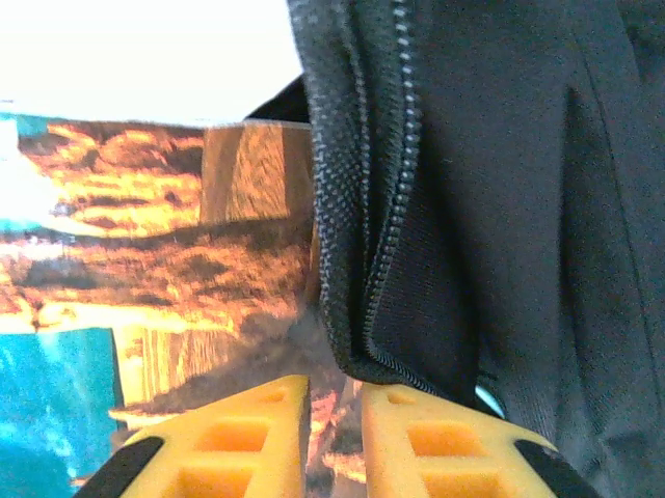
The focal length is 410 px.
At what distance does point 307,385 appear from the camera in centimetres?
8.6

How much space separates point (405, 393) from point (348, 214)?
4.0cm

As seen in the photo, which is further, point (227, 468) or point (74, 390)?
point (74, 390)

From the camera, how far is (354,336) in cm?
7.5

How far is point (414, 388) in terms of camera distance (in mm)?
83

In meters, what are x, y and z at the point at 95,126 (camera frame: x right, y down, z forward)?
(-0.047, -0.025, 0.082)

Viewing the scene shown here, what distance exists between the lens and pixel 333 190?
0.06 meters

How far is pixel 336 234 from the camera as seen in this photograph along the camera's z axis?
6.5cm

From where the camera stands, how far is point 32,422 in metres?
0.10

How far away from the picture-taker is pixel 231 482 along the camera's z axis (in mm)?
60

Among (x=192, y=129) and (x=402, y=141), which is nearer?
(x=402, y=141)

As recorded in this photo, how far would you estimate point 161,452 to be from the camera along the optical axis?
60 mm

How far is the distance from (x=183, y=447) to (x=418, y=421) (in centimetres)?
3.9

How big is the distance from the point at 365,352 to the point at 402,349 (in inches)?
0.49

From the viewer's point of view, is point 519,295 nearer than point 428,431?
No

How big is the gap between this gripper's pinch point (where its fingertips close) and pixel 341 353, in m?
0.02

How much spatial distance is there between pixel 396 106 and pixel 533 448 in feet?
0.18

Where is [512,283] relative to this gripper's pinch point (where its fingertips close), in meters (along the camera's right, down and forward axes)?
(0.042, -0.025, 0.003)

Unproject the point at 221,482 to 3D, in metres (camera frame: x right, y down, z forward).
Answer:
(-0.016, 0.035, 0.060)

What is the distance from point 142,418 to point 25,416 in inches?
1.09

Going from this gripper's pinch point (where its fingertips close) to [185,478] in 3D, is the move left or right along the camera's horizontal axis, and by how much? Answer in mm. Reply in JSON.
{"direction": "left", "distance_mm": 23}

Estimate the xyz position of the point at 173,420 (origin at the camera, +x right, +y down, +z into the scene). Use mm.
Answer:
(-27, 30, 70)

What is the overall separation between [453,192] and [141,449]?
0.07m

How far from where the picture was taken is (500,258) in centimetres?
9.4
